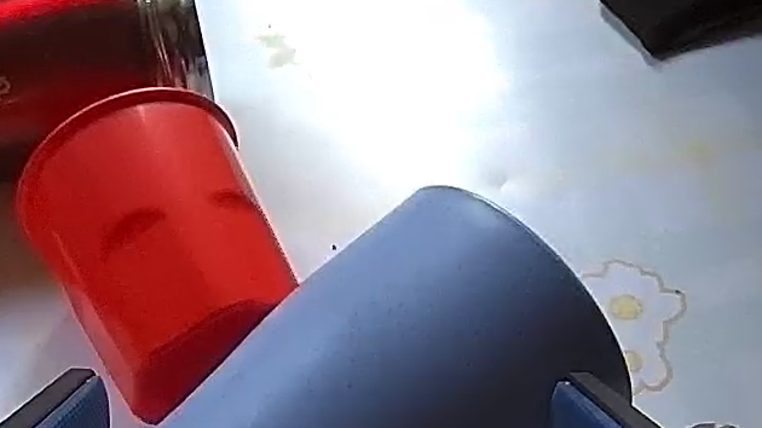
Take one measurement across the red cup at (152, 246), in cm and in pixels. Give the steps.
Real size ≈ 5.2 cm
Opposite edges: (67, 297), (252, 188)
Apparent size = √((252 − 67)² + (297 − 188)²) = 215 px
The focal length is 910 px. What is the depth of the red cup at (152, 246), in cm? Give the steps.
Distance = focal length × real size ÷ apparent size = 910 × 5.2 ÷ 215 = 22.0 cm
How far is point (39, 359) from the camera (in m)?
0.24
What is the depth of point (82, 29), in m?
0.27
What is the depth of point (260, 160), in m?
0.29
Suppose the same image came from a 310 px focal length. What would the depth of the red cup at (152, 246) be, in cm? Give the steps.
Distance = focal length × real size ÷ apparent size = 310 × 5.2 ÷ 215 = 7.5 cm
